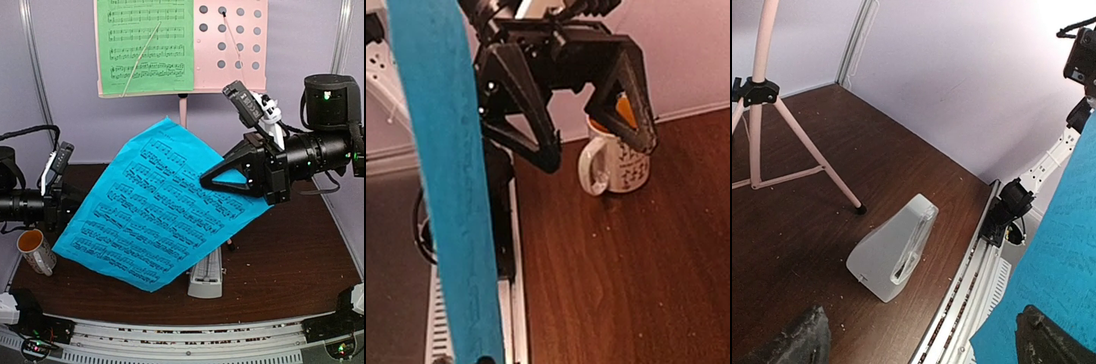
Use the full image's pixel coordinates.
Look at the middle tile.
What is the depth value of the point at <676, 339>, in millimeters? 539 mm
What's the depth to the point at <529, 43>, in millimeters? 305 mm
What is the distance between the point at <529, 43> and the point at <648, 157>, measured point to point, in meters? 0.415 m
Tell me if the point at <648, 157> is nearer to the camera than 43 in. yes
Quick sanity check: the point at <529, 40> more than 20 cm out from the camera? yes
